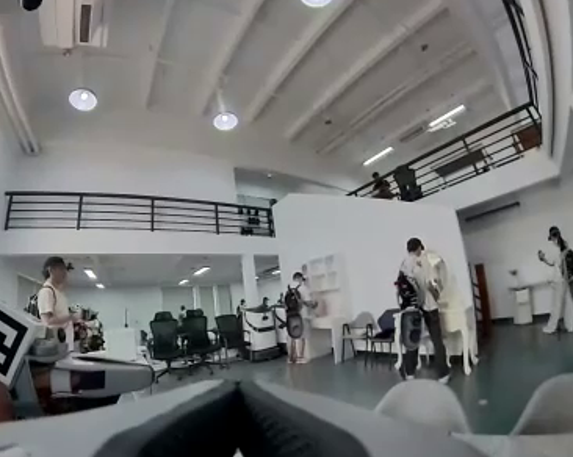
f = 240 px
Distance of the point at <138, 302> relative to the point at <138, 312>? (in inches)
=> 12.3
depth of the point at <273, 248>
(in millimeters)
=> 6133
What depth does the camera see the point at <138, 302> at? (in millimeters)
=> 6346
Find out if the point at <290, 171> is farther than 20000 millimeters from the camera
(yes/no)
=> no
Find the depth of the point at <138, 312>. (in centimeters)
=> 625.4
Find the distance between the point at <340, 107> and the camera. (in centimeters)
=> 671.7
